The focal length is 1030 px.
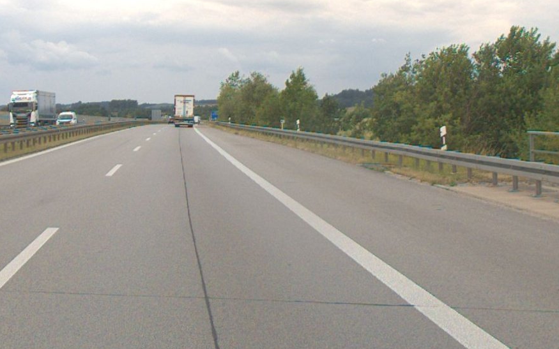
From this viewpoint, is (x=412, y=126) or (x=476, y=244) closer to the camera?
(x=476, y=244)

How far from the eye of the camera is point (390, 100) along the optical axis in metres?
44.2

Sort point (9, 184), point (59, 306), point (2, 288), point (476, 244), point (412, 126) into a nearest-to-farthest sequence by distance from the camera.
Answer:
1. point (59, 306)
2. point (2, 288)
3. point (476, 244)
4. point (9, 184)
5. point (412, 126)

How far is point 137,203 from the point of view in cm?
1748

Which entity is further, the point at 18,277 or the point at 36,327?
the point at 18,277

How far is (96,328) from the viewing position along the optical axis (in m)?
7.28

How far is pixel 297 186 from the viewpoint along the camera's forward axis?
22548mm

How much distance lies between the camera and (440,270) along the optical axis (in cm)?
1064

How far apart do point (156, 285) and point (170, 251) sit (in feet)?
7.23

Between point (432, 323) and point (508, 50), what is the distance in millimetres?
37075

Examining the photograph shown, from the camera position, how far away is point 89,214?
1535 cm

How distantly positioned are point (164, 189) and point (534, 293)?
1200cm

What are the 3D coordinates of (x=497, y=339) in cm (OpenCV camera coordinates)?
(150, 108, 736)

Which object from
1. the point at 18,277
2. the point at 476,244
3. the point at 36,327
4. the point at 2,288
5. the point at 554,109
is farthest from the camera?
the point at 554,109

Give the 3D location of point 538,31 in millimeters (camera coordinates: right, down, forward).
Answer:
(10606, -5631, 43263)

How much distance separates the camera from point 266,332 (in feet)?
24.0

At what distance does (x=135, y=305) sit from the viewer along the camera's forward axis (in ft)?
26.7

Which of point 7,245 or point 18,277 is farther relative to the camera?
point 7,245

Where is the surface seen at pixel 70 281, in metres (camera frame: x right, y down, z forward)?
(-1.88, 0.92, 9.23)

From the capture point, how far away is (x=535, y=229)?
14.8 metres

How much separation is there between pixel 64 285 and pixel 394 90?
121 ft

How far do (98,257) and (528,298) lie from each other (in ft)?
14.3

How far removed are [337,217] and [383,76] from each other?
1201 inches
